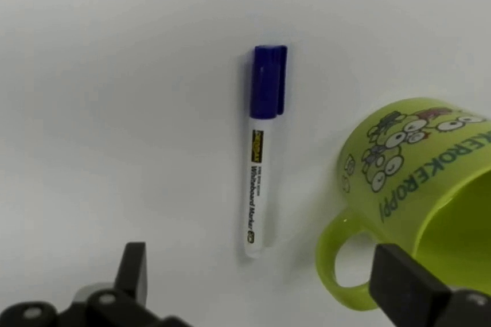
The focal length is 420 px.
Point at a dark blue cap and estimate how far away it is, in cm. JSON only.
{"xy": [271, 55], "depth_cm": 22.1}
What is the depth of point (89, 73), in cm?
23.5
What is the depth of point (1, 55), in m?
0.229
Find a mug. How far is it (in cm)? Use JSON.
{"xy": [441, 170], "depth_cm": 17.7}
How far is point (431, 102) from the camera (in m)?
0.232
